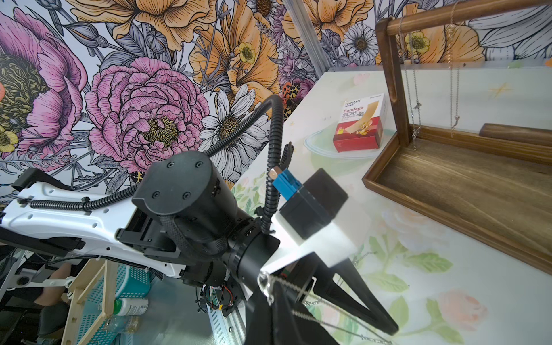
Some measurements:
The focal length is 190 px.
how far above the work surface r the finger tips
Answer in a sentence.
The drop is 12.9 inches.
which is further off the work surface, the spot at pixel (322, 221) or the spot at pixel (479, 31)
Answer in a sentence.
The spot at pixel (322, 221) is higher.
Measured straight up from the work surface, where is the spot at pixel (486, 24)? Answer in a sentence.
Its height is 2.4 inches.
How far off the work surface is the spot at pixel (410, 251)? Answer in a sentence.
Its height is 0.0 inches.
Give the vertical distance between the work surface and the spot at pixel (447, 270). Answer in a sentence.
Its height is 0.0 inches.
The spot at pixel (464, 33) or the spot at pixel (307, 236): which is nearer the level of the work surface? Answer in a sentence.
It's the spot at pixel (464, 33).
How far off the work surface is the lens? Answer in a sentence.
The camera is at 16.3 inches.
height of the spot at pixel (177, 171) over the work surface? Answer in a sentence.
It's 14.0 inches up.
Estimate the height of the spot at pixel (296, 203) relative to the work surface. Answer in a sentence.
It's 12.8 inches up.
